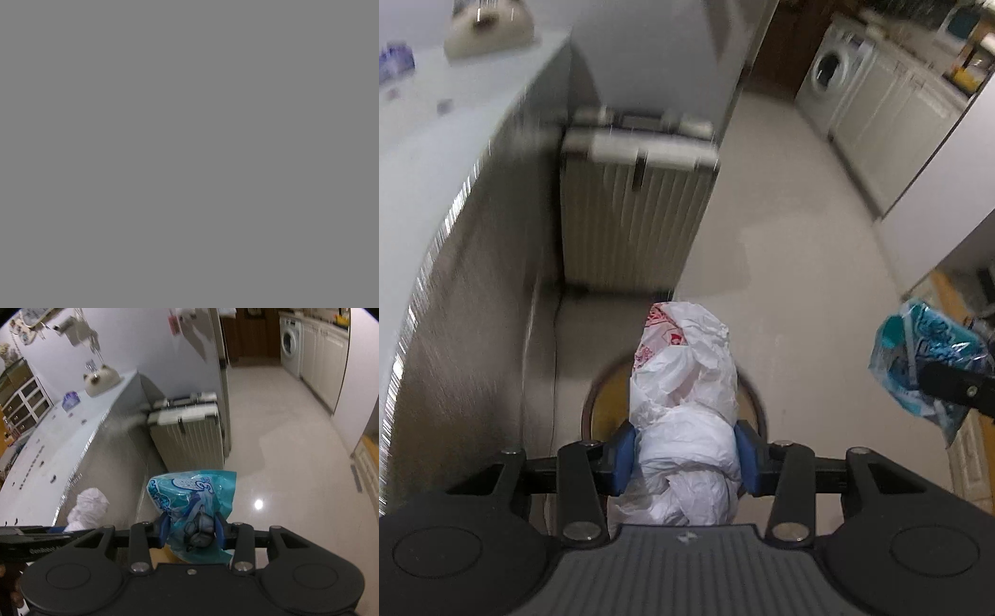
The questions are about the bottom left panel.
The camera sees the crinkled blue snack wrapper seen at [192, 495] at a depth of 13.6 centimeters.
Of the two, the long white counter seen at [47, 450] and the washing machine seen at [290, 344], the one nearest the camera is the long white counter.
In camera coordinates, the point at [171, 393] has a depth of 88.1 centimeters.
